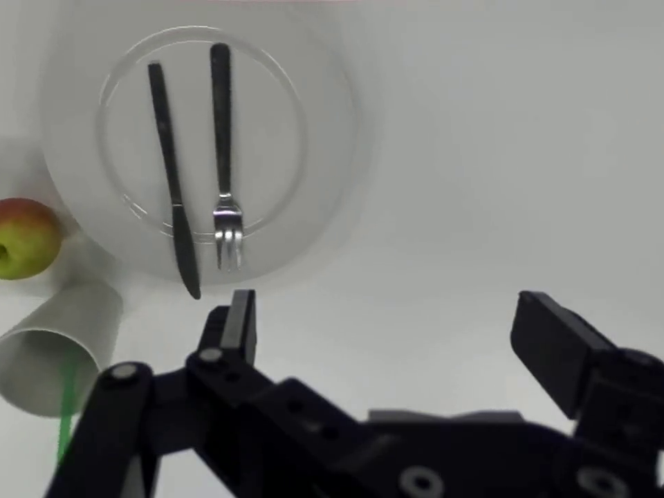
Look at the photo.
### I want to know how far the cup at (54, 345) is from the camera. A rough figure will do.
0.45 m

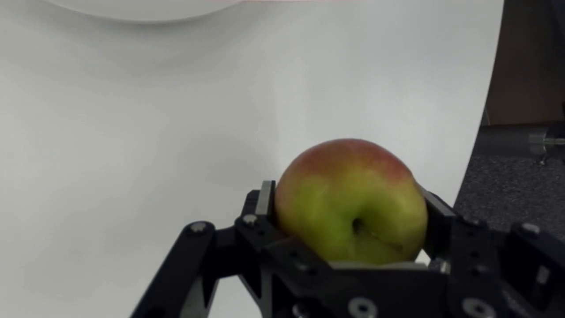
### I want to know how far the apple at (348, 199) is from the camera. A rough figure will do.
0.13 m

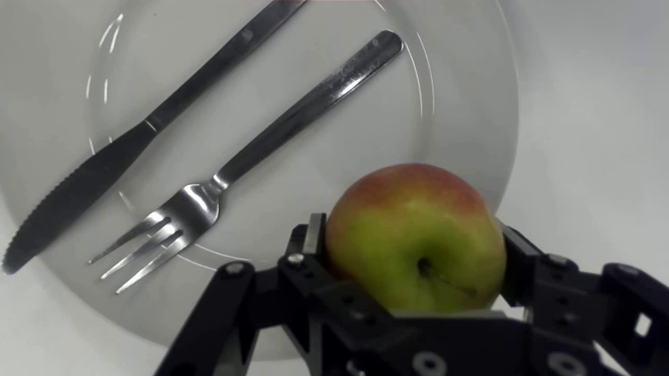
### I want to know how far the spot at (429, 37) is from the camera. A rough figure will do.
0.21 m

